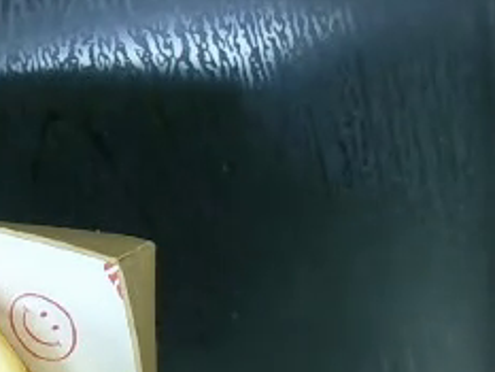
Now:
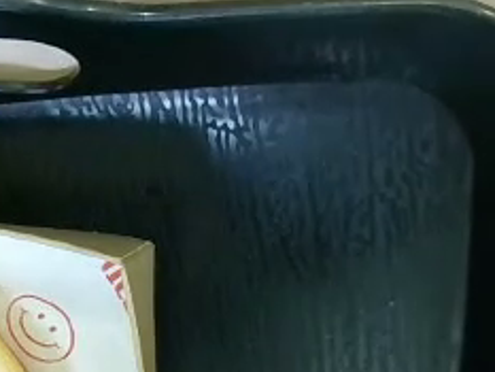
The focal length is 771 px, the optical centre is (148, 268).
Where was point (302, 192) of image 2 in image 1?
out of view
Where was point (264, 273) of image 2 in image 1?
out of view
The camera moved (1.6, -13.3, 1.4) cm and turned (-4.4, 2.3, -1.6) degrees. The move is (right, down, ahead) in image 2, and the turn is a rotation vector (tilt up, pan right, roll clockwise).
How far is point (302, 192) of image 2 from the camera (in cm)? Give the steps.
Same point in image 1: out of view, so can't triangulate
Depth ≈ 16.7 cm
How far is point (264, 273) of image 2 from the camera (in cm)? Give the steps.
Same point in image 1: out of view, so can't triangulate
Depth ≈ 17.7 cm
